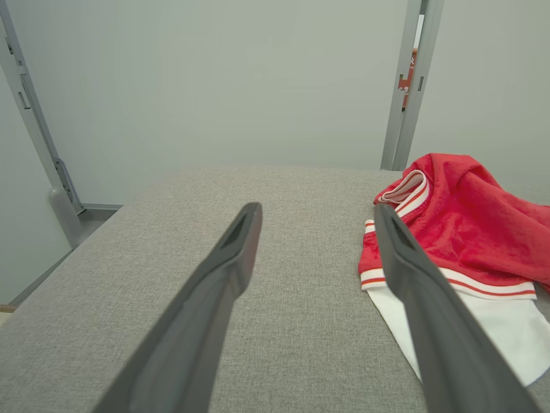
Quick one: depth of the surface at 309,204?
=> ~37.9 centimeters
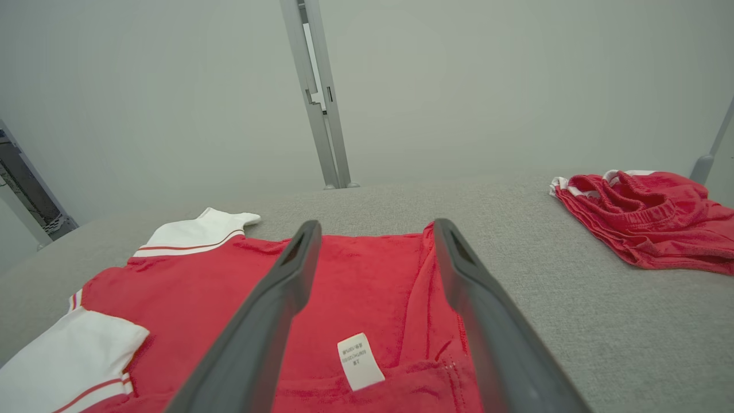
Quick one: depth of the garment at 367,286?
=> ~27.5 centimeters
